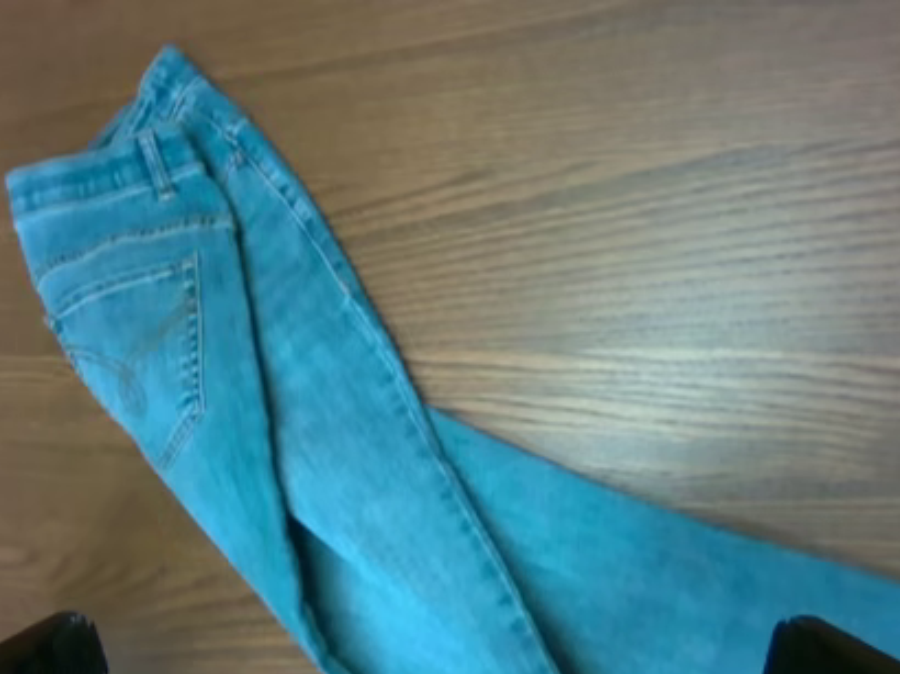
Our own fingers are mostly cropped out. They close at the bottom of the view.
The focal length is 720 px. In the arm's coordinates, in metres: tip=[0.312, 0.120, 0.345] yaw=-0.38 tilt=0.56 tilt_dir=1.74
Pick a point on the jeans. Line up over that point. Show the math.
Jeans: pixel (534, 622)
Where the gripper would land: (616, 474)
Error right in the image ≈ -0.050 m
Error up in the image ≈ -0.093 m
Image right, in the arm's axes = (cos(yaw), sin(yaw)) = (cos(-0.38), sin(-0.38)) = (0.929, -0.371)
Image up, in the arm's axes = (-sin(yaw), cos(yaw)) = (0.371, 0.929)
Move = error right × image right + error up × image up = -0.050 × (0.929, -0.371) + (-0.093) × (0.371, 0.929) = (-0.081, -0.068) m
Target = tip + move = (0.312, 0.120) + (-0.081, -0.068) = (0.231, 0.052) m
Length of the move = √((-0.081)² + (-0.068)²) = 0.106 m
Lined up to begin with (within 0.02 m)? 0.106 ≥ 0.02, so no
